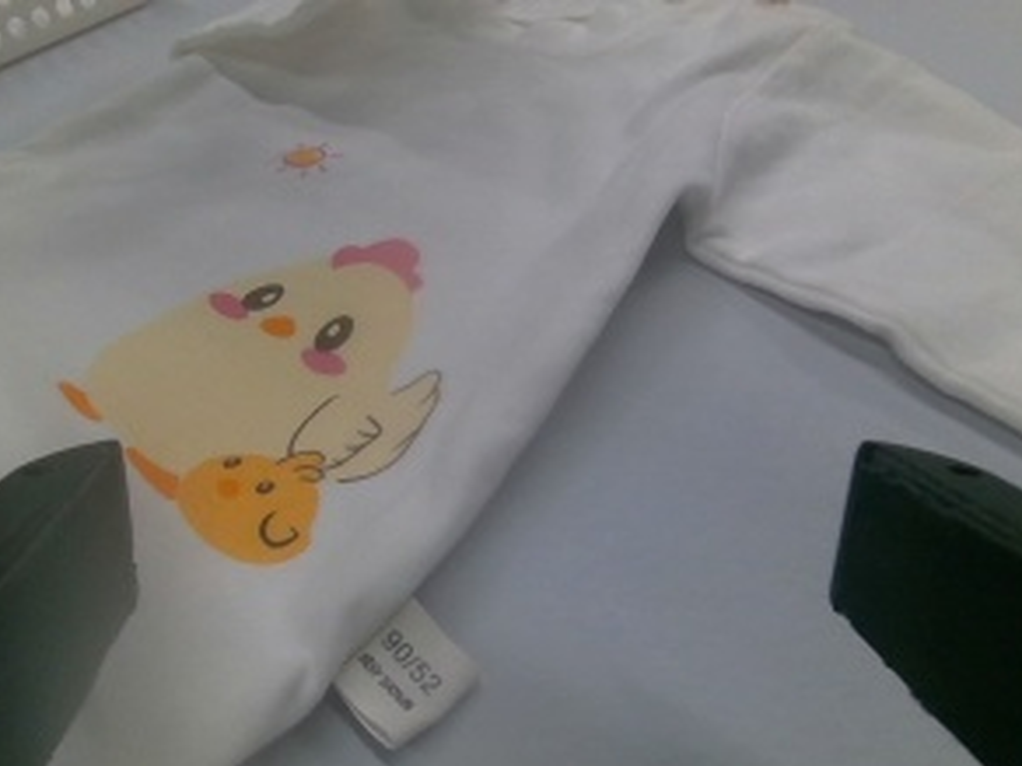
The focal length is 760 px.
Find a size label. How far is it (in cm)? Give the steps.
Pixel: (407, 673)
Edges: (361, 724), (447, 638)
Size in the image = √((447 − 361)² + (724 − 638)²) = 122 px
True size ≈ 2.2 cm
Depth = focal length × true size ÷ size in the image = 760 × 2.2 ÷ 122 = 13.7 cm
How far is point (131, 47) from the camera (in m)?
0.391
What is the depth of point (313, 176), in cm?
26.9
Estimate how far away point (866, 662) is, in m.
0.134
